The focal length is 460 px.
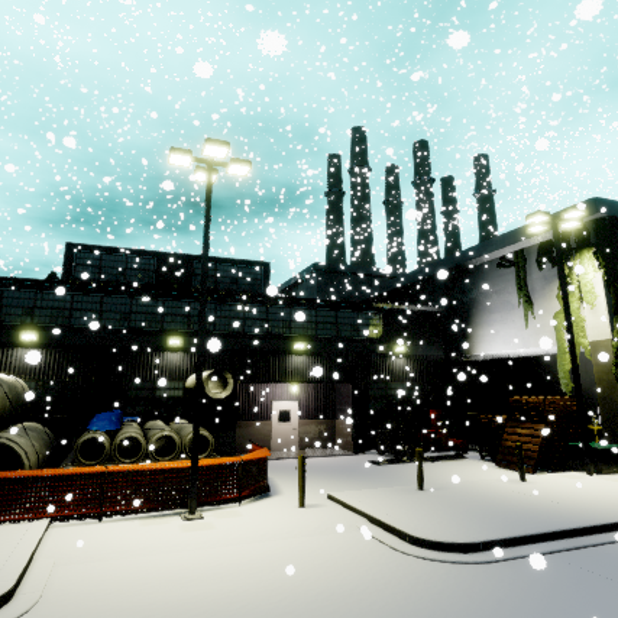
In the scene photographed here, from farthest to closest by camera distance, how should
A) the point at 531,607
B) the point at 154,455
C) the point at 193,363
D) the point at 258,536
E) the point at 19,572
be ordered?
the point at 193,363, the point at 154,455, the point at 258,536, the point at 19,572, the point at 531,607

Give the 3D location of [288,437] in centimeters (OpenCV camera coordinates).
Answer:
(-107, 672, 2503)

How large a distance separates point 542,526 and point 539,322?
13.6 metres

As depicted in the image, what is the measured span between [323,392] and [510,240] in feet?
41.3

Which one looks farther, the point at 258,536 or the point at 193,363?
the point at 193,363

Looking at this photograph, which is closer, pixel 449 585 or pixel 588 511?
pixel 449 585

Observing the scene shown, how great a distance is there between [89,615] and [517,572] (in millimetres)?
7311

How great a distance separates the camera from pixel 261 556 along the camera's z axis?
9.75m

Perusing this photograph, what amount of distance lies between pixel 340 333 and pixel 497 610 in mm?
17905

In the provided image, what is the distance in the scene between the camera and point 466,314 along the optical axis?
27.1 meters

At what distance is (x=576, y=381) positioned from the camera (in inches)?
699

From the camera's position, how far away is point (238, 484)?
44.4ft

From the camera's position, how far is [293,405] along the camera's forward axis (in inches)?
999

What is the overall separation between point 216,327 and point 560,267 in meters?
15.3

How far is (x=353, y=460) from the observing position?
856 inches

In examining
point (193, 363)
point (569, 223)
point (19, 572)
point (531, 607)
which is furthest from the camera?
point (193, 363)

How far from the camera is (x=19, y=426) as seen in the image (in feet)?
52.2

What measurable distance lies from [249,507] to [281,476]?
4647 millimetres

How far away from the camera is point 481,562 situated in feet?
30.7

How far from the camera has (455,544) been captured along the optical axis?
385 inches

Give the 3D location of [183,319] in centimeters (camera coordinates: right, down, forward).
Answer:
(-599, 43, 2209)

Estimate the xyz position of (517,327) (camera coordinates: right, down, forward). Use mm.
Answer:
(10511, 883, 23619)

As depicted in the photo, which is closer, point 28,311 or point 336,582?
point 336,582
